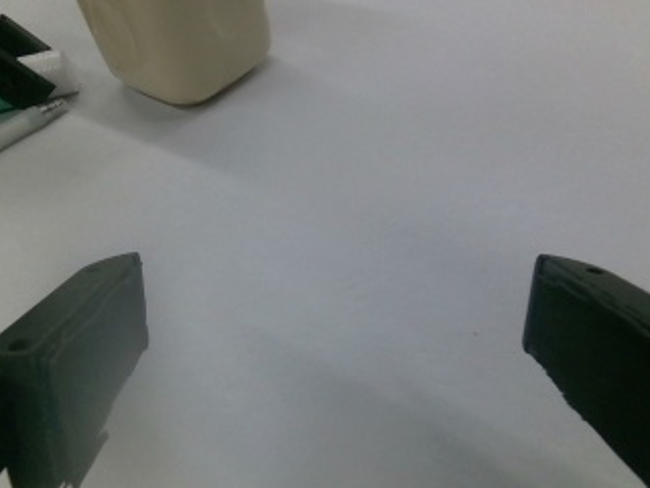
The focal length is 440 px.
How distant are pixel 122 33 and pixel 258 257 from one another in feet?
0.457

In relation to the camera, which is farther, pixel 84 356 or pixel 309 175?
pixel 309 175

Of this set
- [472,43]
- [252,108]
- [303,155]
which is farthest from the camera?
[472,43]

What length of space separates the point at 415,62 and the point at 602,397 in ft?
0.736

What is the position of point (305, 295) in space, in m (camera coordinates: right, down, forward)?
(-0.007, 0.019, 0.159)

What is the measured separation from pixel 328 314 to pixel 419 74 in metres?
0.160

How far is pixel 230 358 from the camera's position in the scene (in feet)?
0.475

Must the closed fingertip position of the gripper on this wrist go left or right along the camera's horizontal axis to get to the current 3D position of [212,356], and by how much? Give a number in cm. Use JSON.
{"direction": "left", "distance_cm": 3.9}

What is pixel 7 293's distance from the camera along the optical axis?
16.6 centimetres

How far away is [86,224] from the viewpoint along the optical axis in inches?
7.42

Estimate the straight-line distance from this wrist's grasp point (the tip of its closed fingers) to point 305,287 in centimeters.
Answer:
5.0

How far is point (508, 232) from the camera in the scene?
17.2cm

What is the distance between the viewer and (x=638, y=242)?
16.6 cm

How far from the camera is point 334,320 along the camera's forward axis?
152mm

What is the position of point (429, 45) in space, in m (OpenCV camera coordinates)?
(0.062, -0.119, 0.268)

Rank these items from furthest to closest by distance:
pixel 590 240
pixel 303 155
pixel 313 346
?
pixel 303 155
pixel 590 240
pixel 313 346

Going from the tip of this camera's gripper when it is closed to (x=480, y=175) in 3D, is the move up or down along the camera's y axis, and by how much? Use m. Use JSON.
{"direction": "up", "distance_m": 0.035}

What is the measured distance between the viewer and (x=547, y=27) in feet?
0.894

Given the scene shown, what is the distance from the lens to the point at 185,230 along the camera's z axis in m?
0.183

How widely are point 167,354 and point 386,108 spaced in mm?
160

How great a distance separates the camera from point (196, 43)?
213mm

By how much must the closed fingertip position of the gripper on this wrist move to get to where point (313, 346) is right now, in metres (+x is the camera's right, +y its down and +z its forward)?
(-0.005, 0.028, 0.034)

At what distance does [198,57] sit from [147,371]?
6.11 inches

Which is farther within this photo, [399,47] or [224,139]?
[399,47]

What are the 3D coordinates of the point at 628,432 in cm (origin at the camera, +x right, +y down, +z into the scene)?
(4.5, 2.8, 6.9)

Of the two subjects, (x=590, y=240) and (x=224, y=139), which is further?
(x=224, y=139)

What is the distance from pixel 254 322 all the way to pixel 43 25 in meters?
0.336
